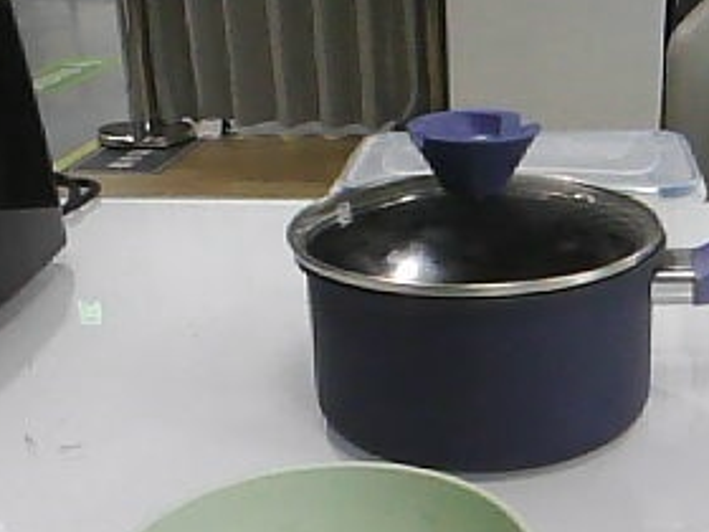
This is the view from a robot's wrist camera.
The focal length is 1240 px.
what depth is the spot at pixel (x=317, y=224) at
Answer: 582 mm
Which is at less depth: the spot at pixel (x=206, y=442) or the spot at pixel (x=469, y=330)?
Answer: The spot at pixel (x=469, y=330)
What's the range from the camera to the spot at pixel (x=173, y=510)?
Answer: 424 mm
